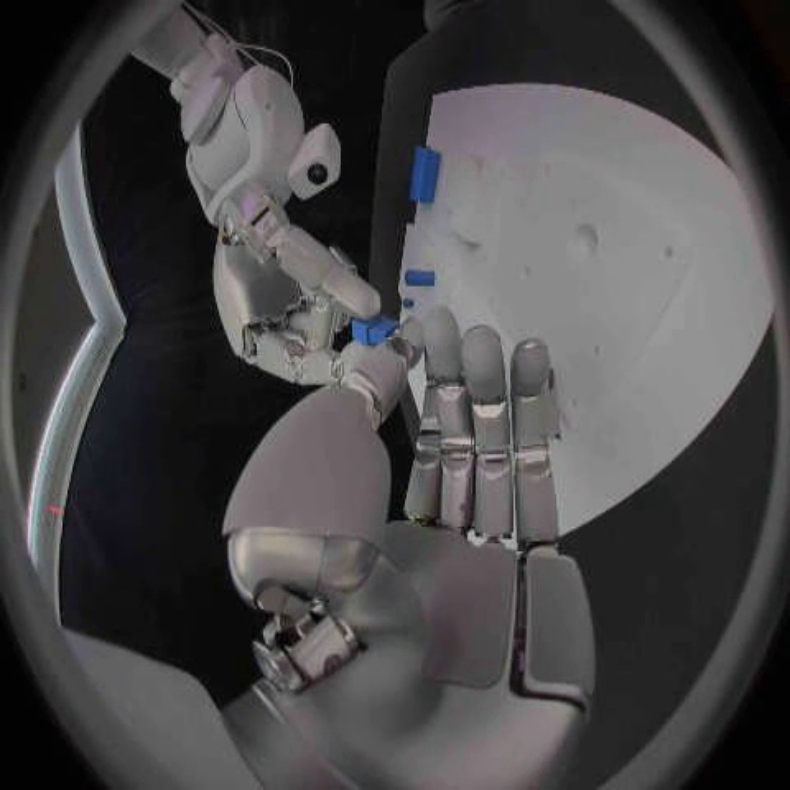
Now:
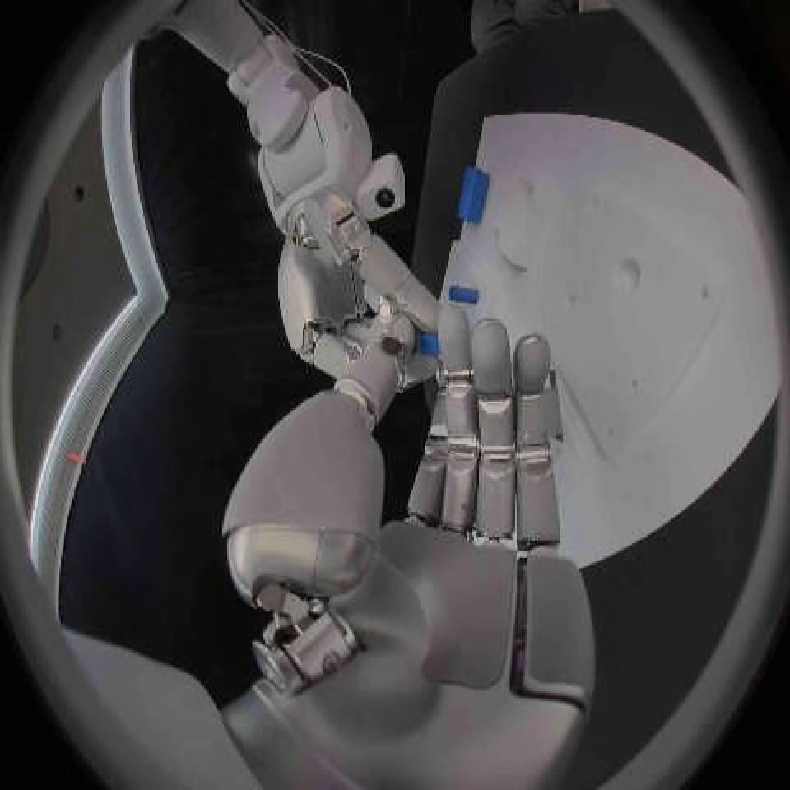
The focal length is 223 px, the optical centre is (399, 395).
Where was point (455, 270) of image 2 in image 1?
[410, 254]
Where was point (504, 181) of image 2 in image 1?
[455, 159]
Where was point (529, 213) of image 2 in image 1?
[481, 188]
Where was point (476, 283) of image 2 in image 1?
[432, 265]
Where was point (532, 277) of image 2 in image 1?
[487, 253]
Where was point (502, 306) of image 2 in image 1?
[458, 285]
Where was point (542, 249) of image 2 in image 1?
[495, 223]
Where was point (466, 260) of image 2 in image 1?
[421, 243]
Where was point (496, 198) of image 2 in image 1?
[447, 176]
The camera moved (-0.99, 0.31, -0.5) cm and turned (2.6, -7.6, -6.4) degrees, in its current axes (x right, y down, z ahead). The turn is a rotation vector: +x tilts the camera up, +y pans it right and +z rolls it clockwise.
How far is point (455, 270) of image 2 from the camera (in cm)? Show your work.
Same point in image 1: (410, 254)
Lens distortion: too large to triangulate
Depth ≈ 31.3 cm
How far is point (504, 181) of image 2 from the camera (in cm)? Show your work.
Same point in image 1: (455, 159)
Lens distortion: too large to triangulate
Depth ≈ 18.4 cm
